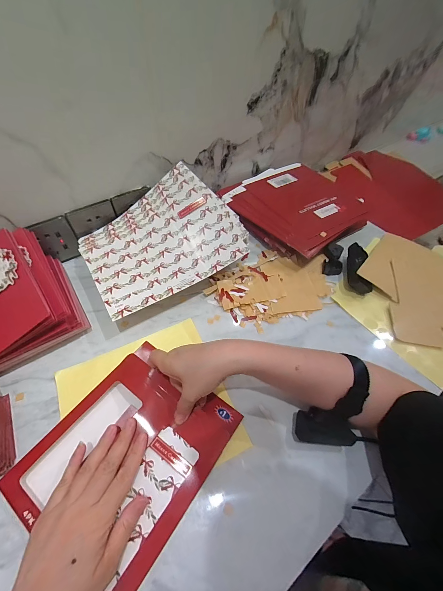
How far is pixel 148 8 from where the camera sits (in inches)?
13.91

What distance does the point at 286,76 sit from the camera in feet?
1.749

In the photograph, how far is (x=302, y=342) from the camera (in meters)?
0.428

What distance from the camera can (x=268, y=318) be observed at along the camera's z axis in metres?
0.444

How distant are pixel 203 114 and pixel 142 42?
0.150 m

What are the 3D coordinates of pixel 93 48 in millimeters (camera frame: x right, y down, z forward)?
(-176, -339, 345)

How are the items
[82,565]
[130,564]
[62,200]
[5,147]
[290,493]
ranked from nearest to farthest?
[82,565], [130,564], [290,493], [5,147], [62,200]

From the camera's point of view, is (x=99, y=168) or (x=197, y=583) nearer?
(x=197, y=583)

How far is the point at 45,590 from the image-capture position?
0.217m

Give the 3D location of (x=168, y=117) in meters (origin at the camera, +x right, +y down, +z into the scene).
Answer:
(-0.098, -0.327, 0.461)

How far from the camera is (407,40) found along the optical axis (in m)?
0.703

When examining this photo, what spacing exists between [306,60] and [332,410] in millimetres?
685

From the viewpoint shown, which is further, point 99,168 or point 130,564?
point 99,168

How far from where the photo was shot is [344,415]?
0.305 meters

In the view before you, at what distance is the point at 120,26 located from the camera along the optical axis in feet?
1.140

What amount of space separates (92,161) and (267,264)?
0.366 m

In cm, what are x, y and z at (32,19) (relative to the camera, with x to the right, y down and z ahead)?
(-22.2, -32.4, 29.5)

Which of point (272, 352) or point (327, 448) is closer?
point (272, 352)

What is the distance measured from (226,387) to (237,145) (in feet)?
1.729

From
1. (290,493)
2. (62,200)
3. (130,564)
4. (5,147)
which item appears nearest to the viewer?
(130,564)

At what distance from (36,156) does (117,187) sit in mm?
127

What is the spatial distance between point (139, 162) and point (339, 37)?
1.743 ft

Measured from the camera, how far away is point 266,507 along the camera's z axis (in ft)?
0.973
